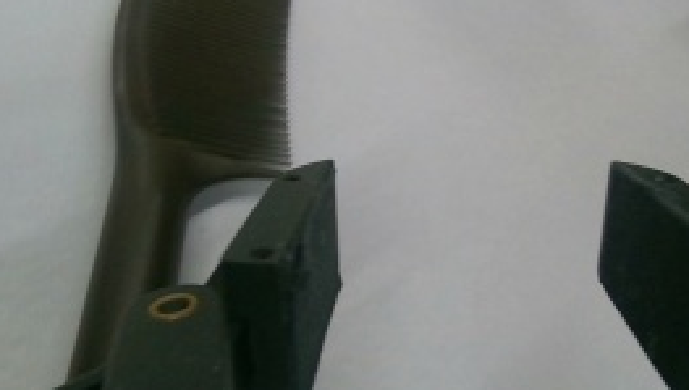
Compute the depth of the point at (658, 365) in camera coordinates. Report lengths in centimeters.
Looks like 8.3 cm.

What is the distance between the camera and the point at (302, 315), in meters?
About 0.082 m from the camera.

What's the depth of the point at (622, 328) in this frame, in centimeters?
The point at (622, 328) sits about 18.7 cm away.

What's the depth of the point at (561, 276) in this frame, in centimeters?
Depth: 19.1 cm.

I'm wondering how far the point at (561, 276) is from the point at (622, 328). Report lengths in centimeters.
Roughly 2.8 cm in a straight line.

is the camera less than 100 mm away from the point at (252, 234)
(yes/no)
Yes

